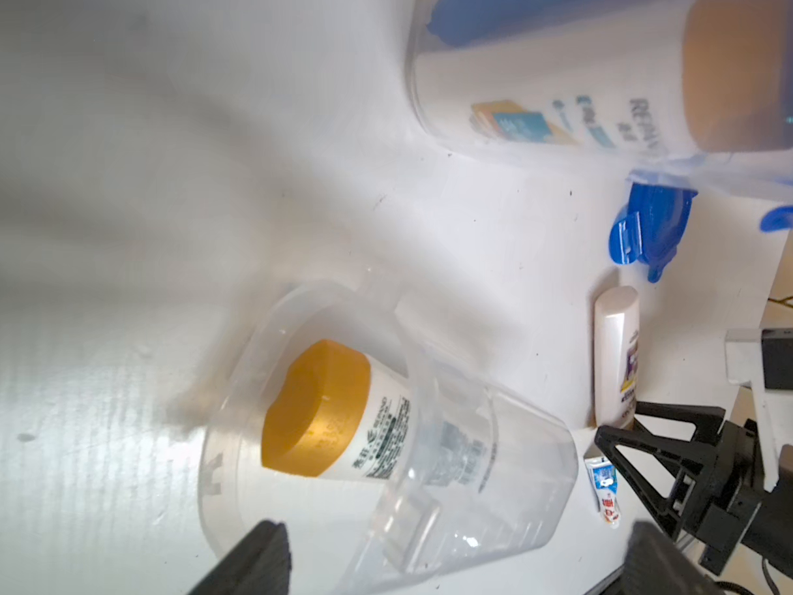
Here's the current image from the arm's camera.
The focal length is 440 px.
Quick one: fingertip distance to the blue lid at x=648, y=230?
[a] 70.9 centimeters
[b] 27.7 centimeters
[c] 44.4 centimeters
[b]
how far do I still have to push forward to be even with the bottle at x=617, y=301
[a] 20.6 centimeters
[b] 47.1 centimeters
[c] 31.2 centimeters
[a]
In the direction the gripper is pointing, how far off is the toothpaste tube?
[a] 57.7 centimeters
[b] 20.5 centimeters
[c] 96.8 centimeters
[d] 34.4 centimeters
[b]
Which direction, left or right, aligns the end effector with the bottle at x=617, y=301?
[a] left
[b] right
[b]
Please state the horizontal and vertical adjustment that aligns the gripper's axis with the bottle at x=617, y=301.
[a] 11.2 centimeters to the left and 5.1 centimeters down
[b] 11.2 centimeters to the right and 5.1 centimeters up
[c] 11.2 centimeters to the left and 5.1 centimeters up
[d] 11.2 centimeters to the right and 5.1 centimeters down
[d]
